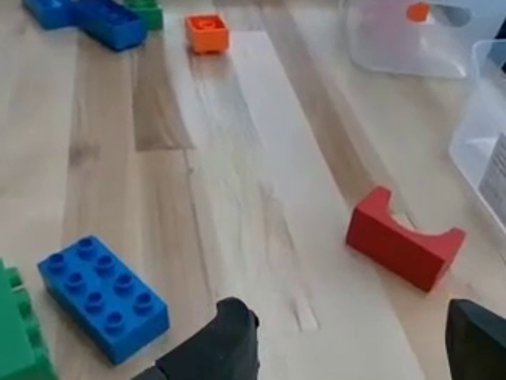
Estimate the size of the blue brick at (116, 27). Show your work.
Actual size ~ 7.1 cm
Edges: (75, 3), (143, 42)
Size in pixels = sqrt((143 - 75)**2 + (42 - 3)**2) = 78 px
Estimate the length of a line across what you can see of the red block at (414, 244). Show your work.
Actual size ~ 6.2 cm
Edges: (353, 210), (448, 263)
Size in pixels = sqrt((448 - 353)**2 + (263 - 210)**2) = 109 px
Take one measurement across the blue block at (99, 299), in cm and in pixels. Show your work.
Actual size ~ 3.4 cm
Edges: (76, 321), (131, 271)
Size in pixels = sqrt((131 - 76)**2 + (321 - 271)**2) = 74 px
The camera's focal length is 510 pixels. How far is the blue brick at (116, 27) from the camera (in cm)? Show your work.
Depth = focal length * actual size / size in pixels = 510 * 7.1 / 78 = 46.4 cm
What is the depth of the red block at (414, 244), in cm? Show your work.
Depth = focal length * actual size / size in pixels = 510 * 6.2 / 109 = 29.0 cm
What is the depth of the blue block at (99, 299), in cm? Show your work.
Depth = focal length * actual size / size in pixels = 510 * 3.4 / 74 = 23.4 cm
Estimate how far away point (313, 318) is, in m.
0.27
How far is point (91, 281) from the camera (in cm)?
24.7
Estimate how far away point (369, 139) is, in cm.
39.6
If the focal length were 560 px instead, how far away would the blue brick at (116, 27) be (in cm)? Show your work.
Depth = focal length * actual size / size in pixels = 560 * 7.1 / 78 = 51.0 cm
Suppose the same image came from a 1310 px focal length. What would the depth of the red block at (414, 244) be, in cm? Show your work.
Depth = focal length * actual size / size in pixels = 1310 * 6.2 / 109 = 74.5 cm
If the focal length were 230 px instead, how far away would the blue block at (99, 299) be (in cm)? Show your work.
Depth = focal length * actual size / size in pixels = 230 * 3.4 / 74 = 10.6 cm
